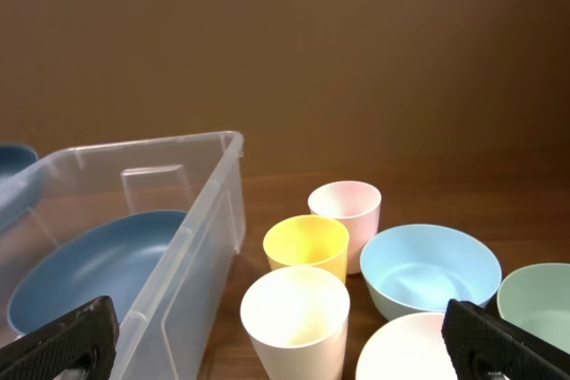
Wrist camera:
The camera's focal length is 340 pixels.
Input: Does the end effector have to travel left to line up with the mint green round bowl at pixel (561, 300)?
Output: nope
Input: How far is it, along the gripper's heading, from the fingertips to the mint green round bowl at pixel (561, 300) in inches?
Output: approximately 6.0 inches
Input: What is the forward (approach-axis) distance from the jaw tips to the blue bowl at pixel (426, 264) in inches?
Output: approximately 8.9 inches
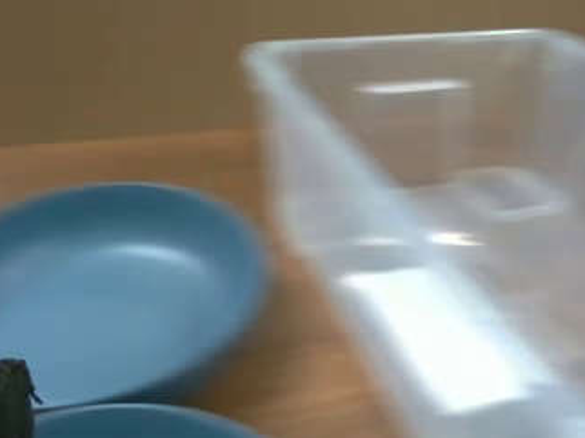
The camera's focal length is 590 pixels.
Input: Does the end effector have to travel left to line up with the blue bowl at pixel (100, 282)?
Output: yep
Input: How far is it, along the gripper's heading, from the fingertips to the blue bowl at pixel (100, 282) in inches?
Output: approximately 10.0 inches
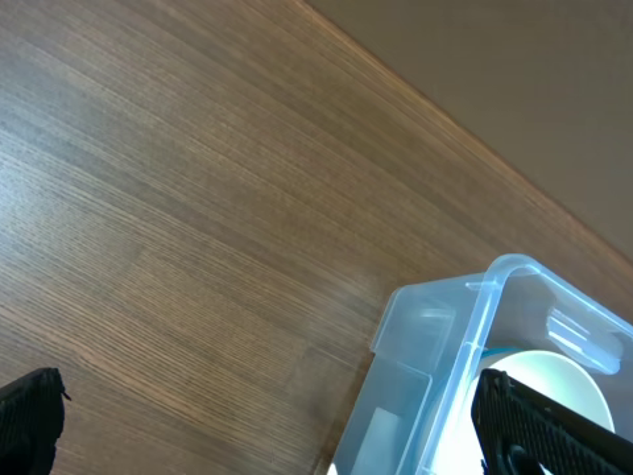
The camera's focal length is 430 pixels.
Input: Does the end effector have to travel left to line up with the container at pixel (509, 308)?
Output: nope
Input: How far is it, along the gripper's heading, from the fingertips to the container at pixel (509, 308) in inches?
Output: approximately 8.2 inches
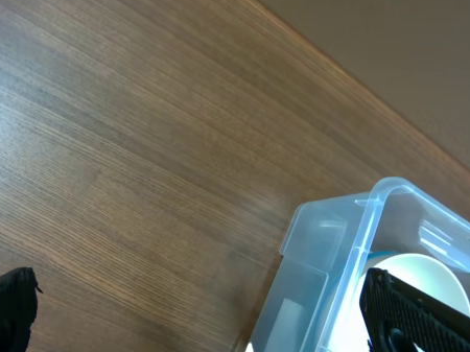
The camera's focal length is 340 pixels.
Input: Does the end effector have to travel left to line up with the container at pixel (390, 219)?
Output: nope
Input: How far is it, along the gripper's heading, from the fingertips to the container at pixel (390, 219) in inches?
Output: approximately 8.2 inches
